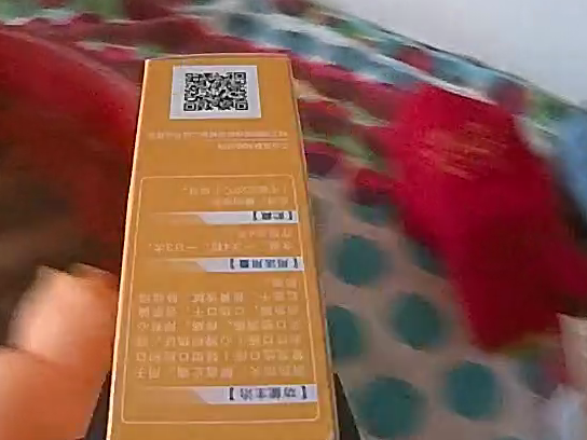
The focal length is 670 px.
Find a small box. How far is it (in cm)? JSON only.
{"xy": [219, 398], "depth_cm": 8.5}
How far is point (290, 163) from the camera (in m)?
0.113
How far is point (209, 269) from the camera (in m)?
0.098
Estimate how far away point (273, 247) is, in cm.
10.1
